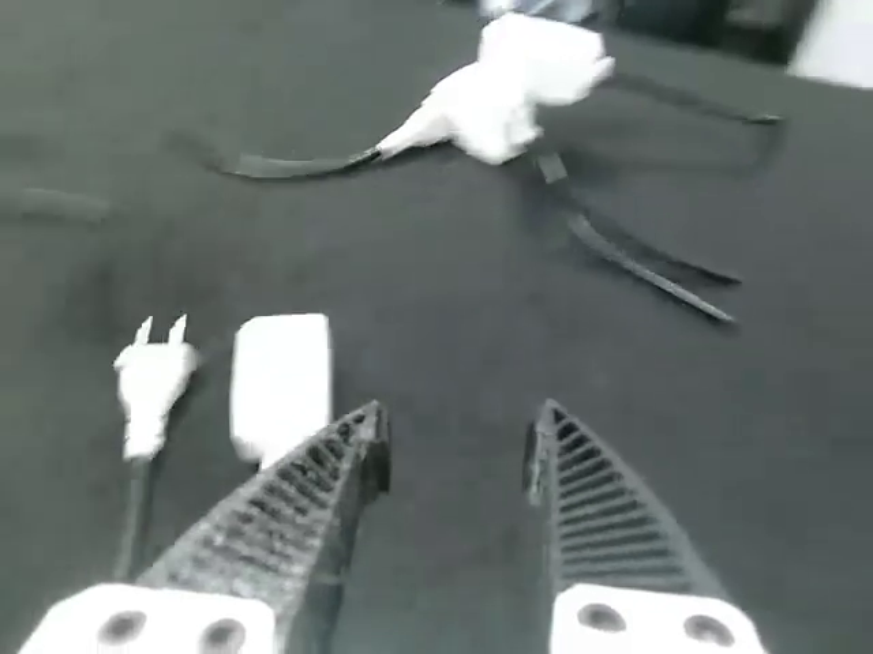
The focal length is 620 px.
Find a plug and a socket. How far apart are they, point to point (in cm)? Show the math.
Plug: at (150, 382), depth ≈ 22.4 cm
Socket: at (281, 382), depth ≈ 21.0 cm
Difference in the image plane ≈ 5.0 cm
Depth difference = 22.4 - 21.0 = 1.4 cm
Straight-line distance = sqrt(difference in the image plane^2 + depth difference^2) = sqrt(5.0^2 + 1.4^2) = 5.2 cm
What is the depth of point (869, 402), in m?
0.223
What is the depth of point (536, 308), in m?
0.250
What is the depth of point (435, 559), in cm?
19.1
